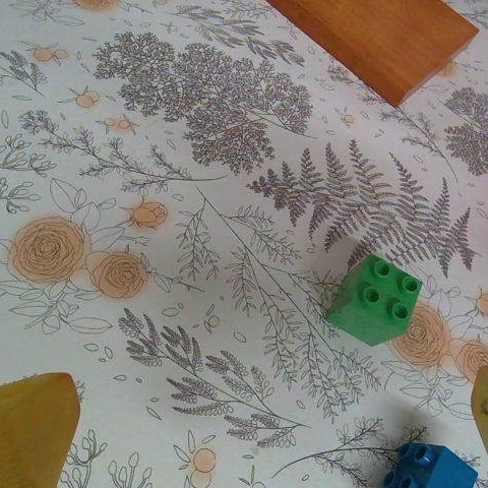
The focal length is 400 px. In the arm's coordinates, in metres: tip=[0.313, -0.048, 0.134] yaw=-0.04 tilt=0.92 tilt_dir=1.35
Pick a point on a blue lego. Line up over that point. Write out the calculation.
Blue lego: at (427, 465)
Going straight down, the gripper lands at: (219, 413)
Error right in the picture ≈ 0.095 m
Error up in the picture ≈ -0.024 m
Picture right, in the arm's axes = (cos(yaw), sin(yaw)) = (cos(-0.04), sin(-0.04)) = (0.999, -0.040)
Picture up, in the arm's axes = (-sin(yaw), cos(yaw)) = (0.040, 0.999)
Move = error right · picture right + error up · picture up = 0.095 · (0.999, -0.040) + (-0.024) · (0.040, 0.999) = (0.094, -0.028) m
New position = tip + move = (0.313, -0.048) + (0.094, -0.028) = (0.407, -0.076) m
Length of the move = √(0.094² + (-0.028)²) = 0.098 m
Lined up already (within 0.02 m)? 0.098 ≥ 0.02, so no
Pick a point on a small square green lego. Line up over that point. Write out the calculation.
Small square green lego: at (375, 302)
Going straight down, the gripper lands at: (219, 413)
Error right in the picture ≈ 0.069 m
Error up in the picture ≈ 0.047 m
Picture right, in the arm's axes = (cos(yaw), sin(yaw)) = (cos(-0.04), sin(-0.04)) = (0.999, -0.040)
Picture up, in the arm's axes = (-sin(yaw), cos(yaw)) = (0.040, 0.999)
Move = error right · picture right + error up · picture up = 0.069 · (0.999, -0.040) + 0.047 · (0.040, 0.999) = (0.071, 0.044) m
New position = tip + move = (0.313, -0.048) + (0.071, 0.044) = (0.384, -0.004) m
Length of the move = √(0.071² + 0.044²) = 0.084 m
Lined up already (within 0.02 m)? 0.084 ≥ 0.02, so no
